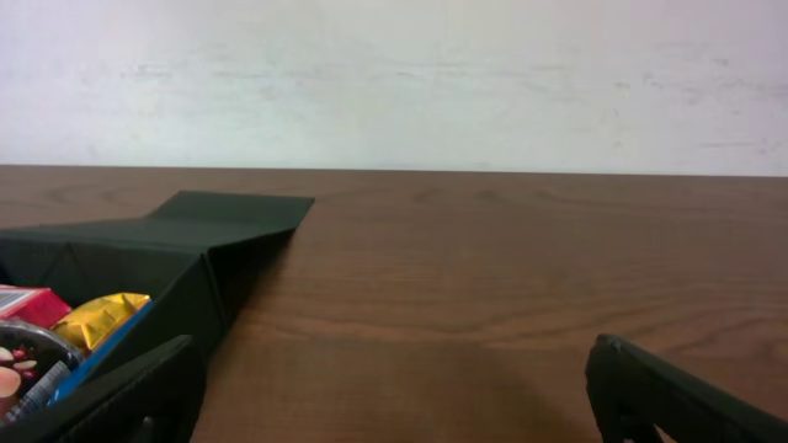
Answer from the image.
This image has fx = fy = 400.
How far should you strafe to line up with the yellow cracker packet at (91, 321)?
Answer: 20.8 centimeters left
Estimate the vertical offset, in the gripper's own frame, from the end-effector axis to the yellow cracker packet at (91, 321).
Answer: 10.7 centimeters down
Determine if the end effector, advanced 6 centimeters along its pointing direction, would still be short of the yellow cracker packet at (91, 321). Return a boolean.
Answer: true
